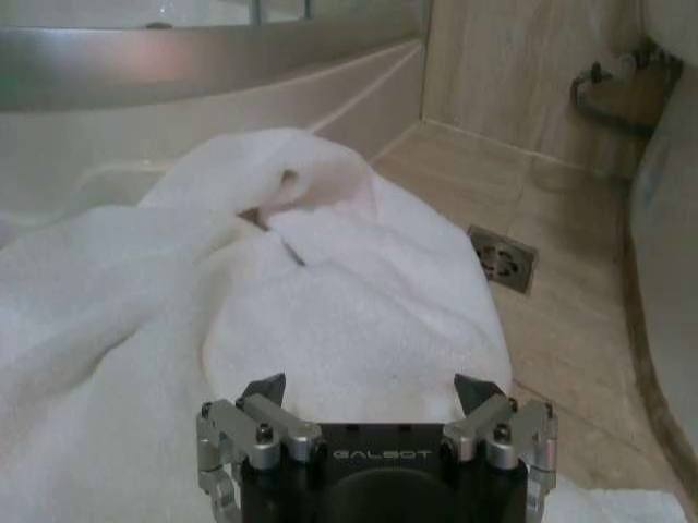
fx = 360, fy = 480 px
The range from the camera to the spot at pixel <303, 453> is 135 millimetres.
